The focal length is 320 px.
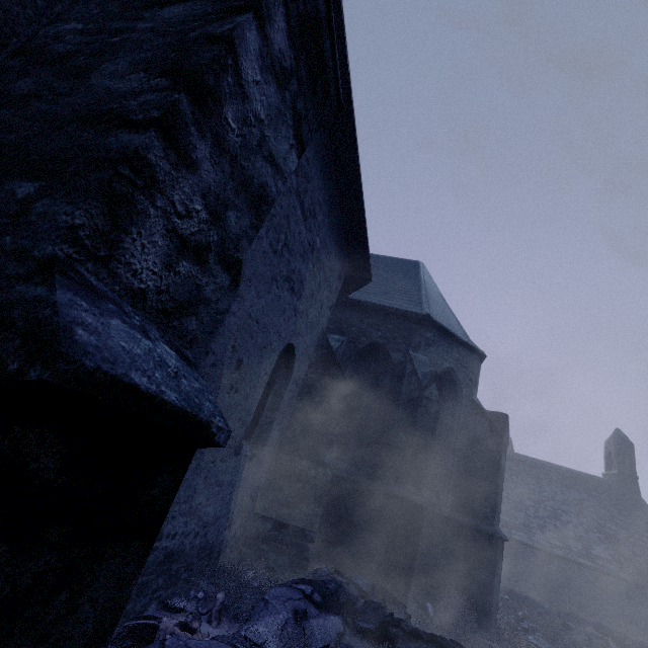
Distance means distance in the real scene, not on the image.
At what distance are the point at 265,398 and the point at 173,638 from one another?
11.9 feet

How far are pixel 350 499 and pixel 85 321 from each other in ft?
27.5

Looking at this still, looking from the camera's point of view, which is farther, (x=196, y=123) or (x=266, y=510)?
(x=266, y=510)

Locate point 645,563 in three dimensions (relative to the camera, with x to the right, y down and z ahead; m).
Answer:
(17.55, 13.07, 17.69)

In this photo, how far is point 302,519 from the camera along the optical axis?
6.29 m

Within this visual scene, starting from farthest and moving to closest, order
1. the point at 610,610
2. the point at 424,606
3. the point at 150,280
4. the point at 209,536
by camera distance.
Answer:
1. the point at 610,610
2. the point at 424,606
3. the point at 209,536
4. the point at 150,280

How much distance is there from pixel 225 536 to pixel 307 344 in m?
3.72

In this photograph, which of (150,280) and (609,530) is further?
(609,530)

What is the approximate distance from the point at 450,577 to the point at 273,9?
10.9 metres

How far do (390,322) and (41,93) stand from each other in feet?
32.9

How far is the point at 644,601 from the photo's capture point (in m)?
16.4

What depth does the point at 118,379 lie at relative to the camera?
665 millimetres

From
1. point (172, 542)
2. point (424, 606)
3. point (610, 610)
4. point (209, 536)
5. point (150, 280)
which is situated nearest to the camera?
point (150, 280)

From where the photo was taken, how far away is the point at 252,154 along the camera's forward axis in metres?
1.34

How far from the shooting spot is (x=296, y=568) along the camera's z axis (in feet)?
19.6

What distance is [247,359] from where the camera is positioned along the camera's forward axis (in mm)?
4770

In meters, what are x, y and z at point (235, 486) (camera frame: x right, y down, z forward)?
(-1.44, 2.64, 5.26)

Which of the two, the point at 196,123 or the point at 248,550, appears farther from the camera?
the point at 248,550

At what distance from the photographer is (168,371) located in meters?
0.90

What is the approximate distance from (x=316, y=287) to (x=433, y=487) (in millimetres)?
6823

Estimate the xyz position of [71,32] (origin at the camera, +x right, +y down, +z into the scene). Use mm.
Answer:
(-1090, -1256, 1398)

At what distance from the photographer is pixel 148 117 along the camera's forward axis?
94 cm

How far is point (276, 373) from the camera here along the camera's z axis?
6.39m
